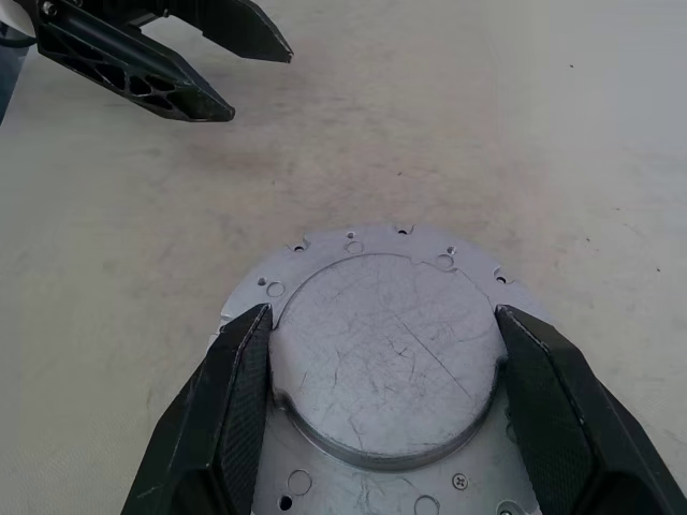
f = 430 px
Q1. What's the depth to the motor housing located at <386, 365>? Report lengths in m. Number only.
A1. 0.096

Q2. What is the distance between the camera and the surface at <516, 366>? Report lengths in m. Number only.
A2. 0.090

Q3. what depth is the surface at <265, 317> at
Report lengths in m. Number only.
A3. 0.100

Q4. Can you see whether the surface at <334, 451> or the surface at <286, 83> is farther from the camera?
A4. surface at <286, 83>

